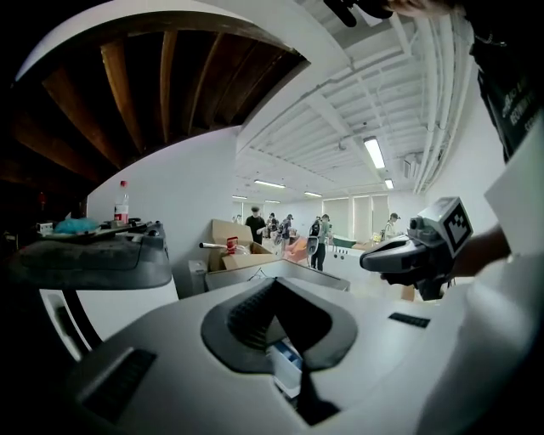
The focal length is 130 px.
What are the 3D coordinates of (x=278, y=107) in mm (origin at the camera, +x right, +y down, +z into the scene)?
(84, -1199, 1152)

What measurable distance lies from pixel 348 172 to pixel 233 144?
3.362 meters

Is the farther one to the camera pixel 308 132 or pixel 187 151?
pixel 308 132

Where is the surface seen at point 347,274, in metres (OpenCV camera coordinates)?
(1.950, 1.494, 2.812)

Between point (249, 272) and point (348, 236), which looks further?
point (348, 236)

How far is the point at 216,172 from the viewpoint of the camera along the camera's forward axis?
5.076 feet

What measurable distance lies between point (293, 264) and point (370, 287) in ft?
8.648

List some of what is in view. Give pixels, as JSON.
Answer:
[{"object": "drawer", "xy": [284, 361]}]

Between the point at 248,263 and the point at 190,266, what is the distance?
0.641 m

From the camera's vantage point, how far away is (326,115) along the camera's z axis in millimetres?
1236

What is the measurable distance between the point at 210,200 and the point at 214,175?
33.8 cm

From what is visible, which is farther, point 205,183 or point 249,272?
point 205,183

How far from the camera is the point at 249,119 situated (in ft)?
4.645

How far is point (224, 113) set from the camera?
49.11 inches

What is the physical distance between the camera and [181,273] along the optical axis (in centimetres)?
128.0

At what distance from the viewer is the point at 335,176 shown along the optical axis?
3843mm

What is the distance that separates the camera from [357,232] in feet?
16.849

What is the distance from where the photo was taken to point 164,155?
43.40 inches
